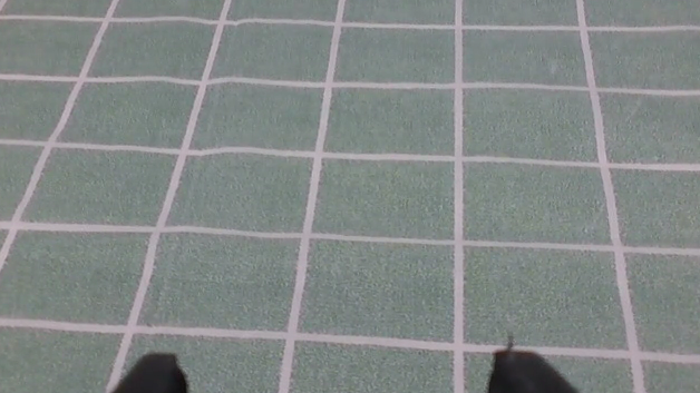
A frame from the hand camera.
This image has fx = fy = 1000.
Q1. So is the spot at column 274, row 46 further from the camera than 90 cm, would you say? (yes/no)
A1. No.

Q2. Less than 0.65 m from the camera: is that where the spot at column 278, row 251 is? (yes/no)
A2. Yes.

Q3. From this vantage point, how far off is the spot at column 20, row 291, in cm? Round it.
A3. Depth: 30 cm.

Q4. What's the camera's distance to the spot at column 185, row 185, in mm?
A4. Close to 331 mm.

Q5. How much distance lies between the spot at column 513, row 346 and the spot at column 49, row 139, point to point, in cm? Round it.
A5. Roughly 18 cm.

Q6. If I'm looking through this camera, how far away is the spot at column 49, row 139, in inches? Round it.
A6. Roughly 14 in from the viewpoint.

